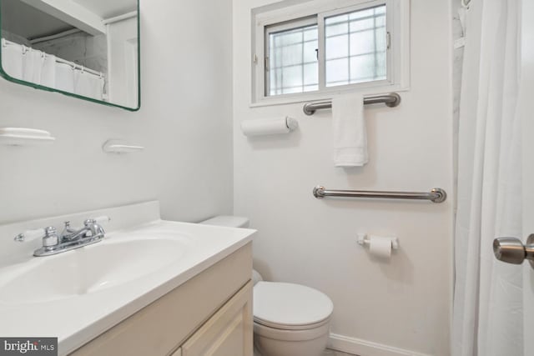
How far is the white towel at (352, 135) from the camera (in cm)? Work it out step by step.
Opposite edges: (348, 95), (350, 167)
True size ≈ 39.1 cm
Apparent size = √((350 - 348)² + (167 - 95)²) = 72 px
Focal length ≈ 250 px
Depth = focal length · true size / apparent size = 250 · 39.1 / 72 = 135.8 cm
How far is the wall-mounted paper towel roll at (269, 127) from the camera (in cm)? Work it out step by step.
Opposite edges: (241, 128), (297, 123)
True size ≈ 34.3 cm
Apparent size = √((297 - 241)² + (128 - 123)²) = 56 px
Depth = focal length · true size / apparent size = 250 · 34.3 / 56 = 153.1 cm
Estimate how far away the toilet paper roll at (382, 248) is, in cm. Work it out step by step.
Opposite edges: (368, 246), (392, 246)
True size ≈ 12.6 cm
Apparent size = 392 - 368 = 24 px
Depth = focal length · true size / apparent size = 250 · 12.6 / 24 = 131.2 cm
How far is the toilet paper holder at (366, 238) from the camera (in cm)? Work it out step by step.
Opposite edges: (357, 239), (398, 243)
True size ≈ 22.6 cm
Apparent size = √((398 - 357)² + (243 - 239)²) = 41 px
Depth = focal length · true size / apparent size = 250 · 22.6 / 41 = 137.8 cm
